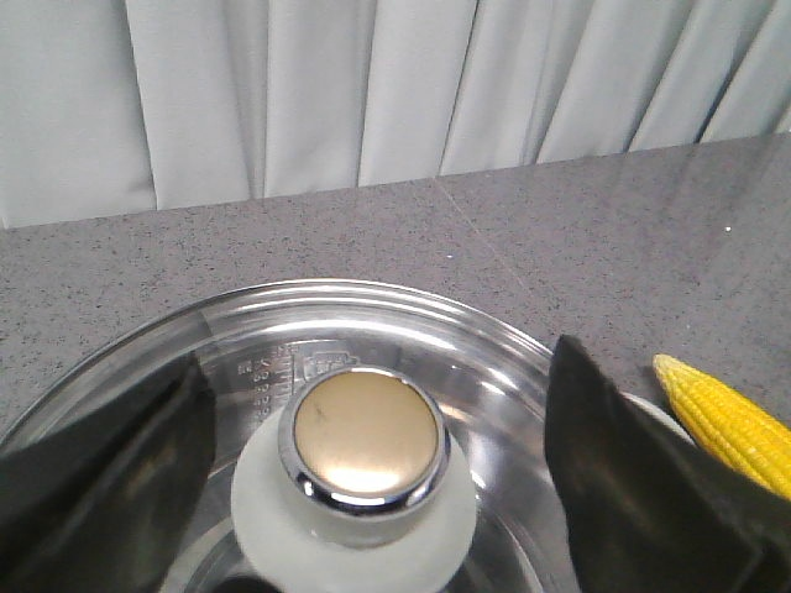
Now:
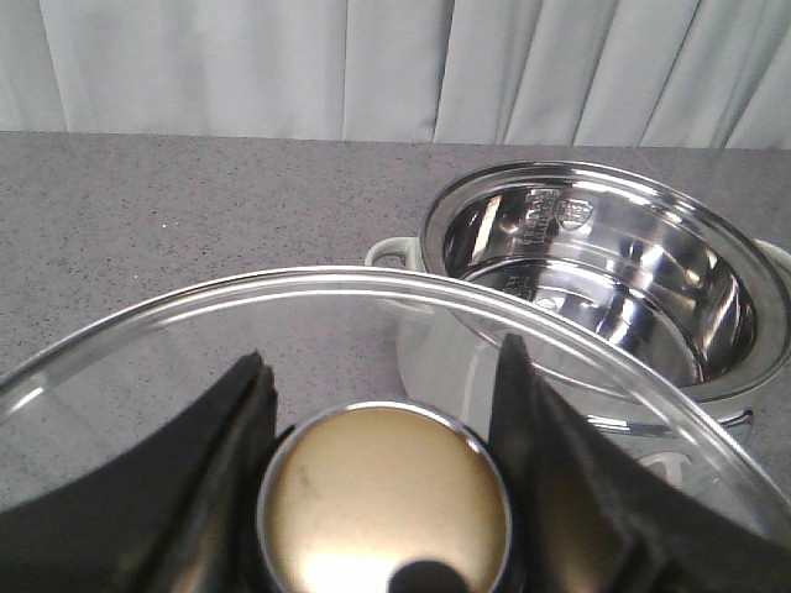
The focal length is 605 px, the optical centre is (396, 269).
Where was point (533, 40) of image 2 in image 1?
[269, 56]
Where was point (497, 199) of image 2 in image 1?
hidden
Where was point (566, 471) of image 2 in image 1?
on the gripper
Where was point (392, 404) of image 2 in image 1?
moved
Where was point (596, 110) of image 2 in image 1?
[378, 139]
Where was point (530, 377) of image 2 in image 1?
on the gripper
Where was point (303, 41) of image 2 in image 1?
out of view
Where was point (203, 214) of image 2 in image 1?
out of view
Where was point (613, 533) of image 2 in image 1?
on the gripper
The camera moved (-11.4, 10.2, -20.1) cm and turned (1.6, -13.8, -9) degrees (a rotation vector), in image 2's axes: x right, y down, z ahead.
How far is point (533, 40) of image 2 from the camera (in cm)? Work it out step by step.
Match in image 1: (269, 56)
Lens distortion: small
Corrected for the turn = (269, 56) rotated by (-1.6, 13.8, 9) degrees = (449, 72)
Disparity in x = 449 - 533 = -84 px
Pixels from centre = 449 - 396 = 53 px
Depth = (focal length * move right - pixels from centre * move ahead) / disparity = (605 * (-11.4) - 53 * (-20.1)) / (-84) = (-6897 - (-1065.3)) / (-84) = -5831.7 / (-84) = 69.4 cm
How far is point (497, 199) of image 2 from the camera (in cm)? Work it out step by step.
Match in image 1: hidden, so can't triangulate
Depth by eye ≈ 46.0 cm
